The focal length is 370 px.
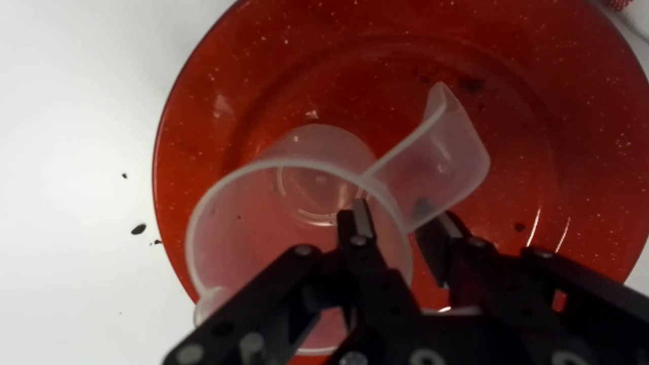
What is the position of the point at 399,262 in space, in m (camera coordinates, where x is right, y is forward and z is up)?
(0.029, 0.145, -0.031)

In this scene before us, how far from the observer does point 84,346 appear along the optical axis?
297 mm

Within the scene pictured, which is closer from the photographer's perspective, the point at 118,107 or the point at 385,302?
the point at 385,302

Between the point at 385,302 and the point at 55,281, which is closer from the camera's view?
the point at 385,302

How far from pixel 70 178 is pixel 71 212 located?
25mm

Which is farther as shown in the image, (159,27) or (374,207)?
(159,27)

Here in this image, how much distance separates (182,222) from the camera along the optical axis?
0.677ft

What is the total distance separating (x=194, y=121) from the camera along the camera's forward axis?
0.186m

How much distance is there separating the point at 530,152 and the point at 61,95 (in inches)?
10.55

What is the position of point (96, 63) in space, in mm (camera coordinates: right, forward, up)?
(-129, 210, 67)

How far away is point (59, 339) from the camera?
11.67 inches

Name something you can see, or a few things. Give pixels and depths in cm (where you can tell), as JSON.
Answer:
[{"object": "clear plastic cup", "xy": [228, 218]}, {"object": "flat handle", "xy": [446, 162], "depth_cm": 16.6}]

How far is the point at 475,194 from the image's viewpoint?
20.7cm

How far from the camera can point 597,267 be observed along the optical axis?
202 millimetres

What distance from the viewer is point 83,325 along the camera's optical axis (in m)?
0.289

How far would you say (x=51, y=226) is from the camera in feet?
0.837

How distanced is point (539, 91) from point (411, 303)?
0.143 m

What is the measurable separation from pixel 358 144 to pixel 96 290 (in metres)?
0.224
